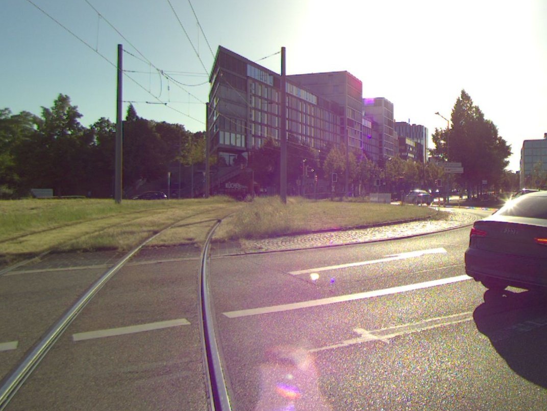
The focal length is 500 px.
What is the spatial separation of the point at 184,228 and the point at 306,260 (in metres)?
6.60

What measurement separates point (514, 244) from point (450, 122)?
65114mm

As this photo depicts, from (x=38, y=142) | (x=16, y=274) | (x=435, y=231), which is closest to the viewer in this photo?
(x=16, y=274)

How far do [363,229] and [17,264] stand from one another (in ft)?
27.5

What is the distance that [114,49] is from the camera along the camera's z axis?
28.5 meters

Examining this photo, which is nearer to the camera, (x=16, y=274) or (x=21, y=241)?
(x=16, y=274)

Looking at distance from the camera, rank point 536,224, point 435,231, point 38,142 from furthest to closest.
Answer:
point 38,142 → point 435,231 → point 536,224

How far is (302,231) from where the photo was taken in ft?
45.7

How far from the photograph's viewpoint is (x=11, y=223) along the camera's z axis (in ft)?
54.2

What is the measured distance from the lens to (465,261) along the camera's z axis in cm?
572

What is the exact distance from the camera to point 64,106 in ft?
228

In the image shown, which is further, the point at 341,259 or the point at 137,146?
the point at 137,146

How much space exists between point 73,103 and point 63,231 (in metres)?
59.7

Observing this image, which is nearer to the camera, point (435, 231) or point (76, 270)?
point (76, 270)

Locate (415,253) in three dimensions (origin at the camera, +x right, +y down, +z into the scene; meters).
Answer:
(2.96, 0.98, 10.20)

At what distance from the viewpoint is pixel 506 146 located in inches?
2495

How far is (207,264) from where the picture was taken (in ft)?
30.6

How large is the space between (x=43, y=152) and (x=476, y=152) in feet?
178

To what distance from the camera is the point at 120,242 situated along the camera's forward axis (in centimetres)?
1205

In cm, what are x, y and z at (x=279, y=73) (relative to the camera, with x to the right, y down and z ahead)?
(39, -704, 2781)

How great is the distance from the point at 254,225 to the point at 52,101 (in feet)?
205

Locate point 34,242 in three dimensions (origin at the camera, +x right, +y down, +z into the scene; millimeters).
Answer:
(-5387, 776, 12692)

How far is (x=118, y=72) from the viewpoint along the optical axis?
28514 millimetres
